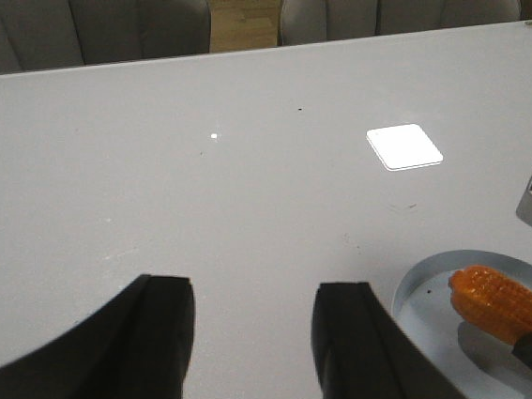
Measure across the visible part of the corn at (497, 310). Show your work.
Real size ≈ 4.7 cm
Opposite edges: (486, 331), (514, 281)
Apparent size = √((514 − 486)² + (331 − 281)²) = 57 px
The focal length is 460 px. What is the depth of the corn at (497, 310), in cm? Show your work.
Depth = focal length × real size ÷ apparent size = 460 × 4.7 ÷ 57 = 37.9 cm
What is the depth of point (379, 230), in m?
0.496
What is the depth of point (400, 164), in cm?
57.5
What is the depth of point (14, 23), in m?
0.862
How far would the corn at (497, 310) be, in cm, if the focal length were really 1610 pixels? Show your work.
Depth = focal length × real size ÷ apparent size = 1610 × 4.7 ÷ 57 = 132.8 cm
